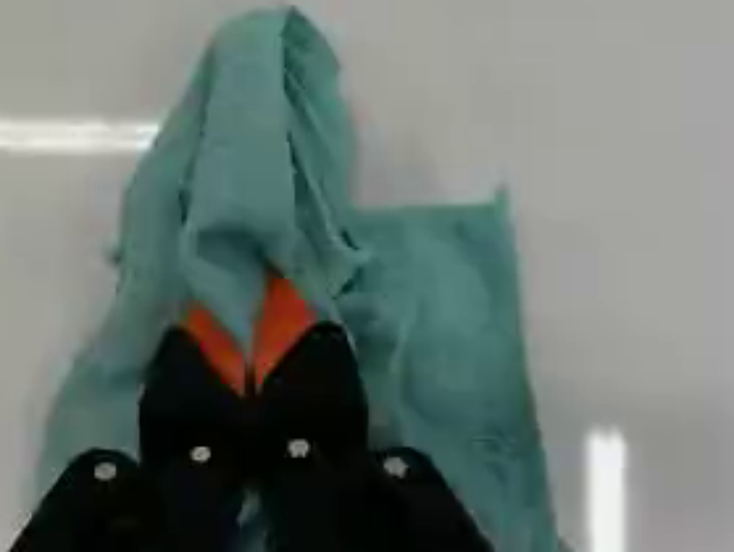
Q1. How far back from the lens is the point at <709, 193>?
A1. approx. 24.6 centimetres

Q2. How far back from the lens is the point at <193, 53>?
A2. approx. 20.9 centimetres

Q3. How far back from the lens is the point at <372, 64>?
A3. approx. 22.1 centimetres

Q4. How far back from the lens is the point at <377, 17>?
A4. approx. 22.1 centimetres

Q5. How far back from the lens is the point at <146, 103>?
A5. approx. 20.6 centimetres

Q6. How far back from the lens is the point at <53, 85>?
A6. approx. 19.9 centimetres

